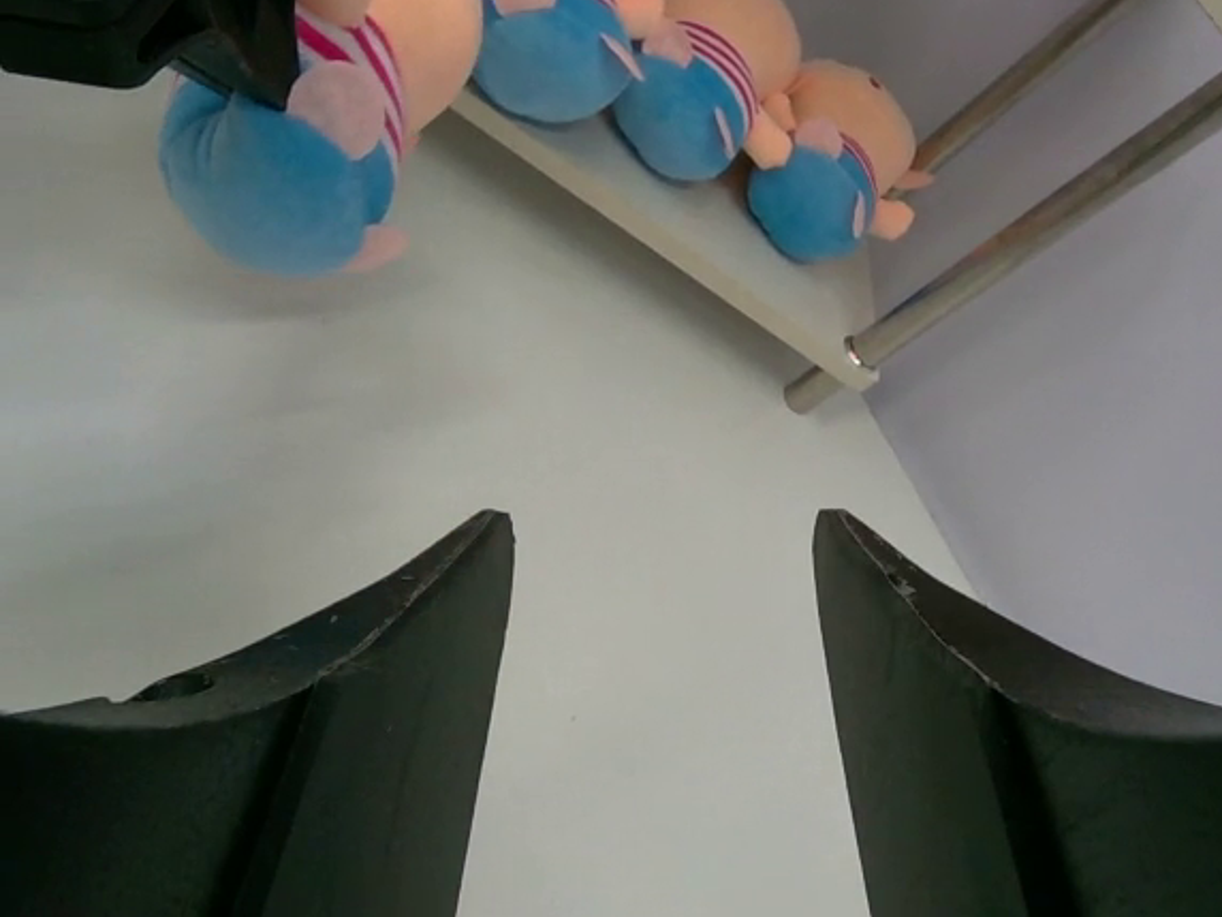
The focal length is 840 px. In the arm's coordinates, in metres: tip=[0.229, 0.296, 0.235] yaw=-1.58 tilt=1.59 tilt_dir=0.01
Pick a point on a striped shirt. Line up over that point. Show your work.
Striped shirt: pixel (710, 45)
Where the gripper would land: (256, 818)
Offset right in the image ≈ 0.078 m
Offset up in the image ≈ 0.412 m
Image right, in the arm's axes = (cos(yaw), sin(yaw)) = (cos(-1.58), sin(-1.58)) = (-0.009, -1.000)
Image up, in the arm's axes = (-sin(yaw), cos(yaw)) = (1.000, -0.009)
Move = offset right * image right + offset up * image up = 0.078 * (-0.009, -1.000) + 0.412 * (1.000, -0.009) = (0.411, -0.082) m
Target = tip + move = (0.229, 0.296) + (0.411, -0.082) = (0.640, 0.214) m
Distance to move = sqrt(0.411^2 + (-0.082)^2) = 0.419 m
Lined up already (within 0.02 m)? 0.419 >= 0.02, so no
